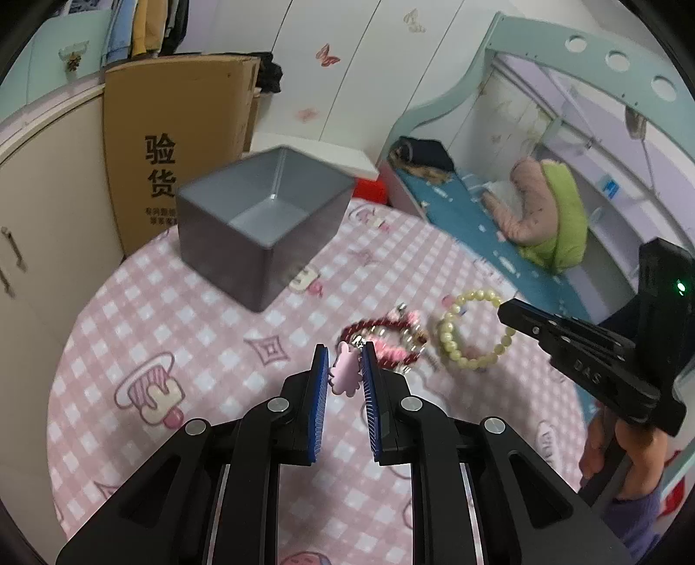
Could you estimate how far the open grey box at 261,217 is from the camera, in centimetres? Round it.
approx. 27 centimetres
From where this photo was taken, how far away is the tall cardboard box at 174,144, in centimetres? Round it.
approx. 57 centimetres
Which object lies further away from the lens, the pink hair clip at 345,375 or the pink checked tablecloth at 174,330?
the pink checked tablecloth
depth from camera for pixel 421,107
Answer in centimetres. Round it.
approx. 122 centimetres
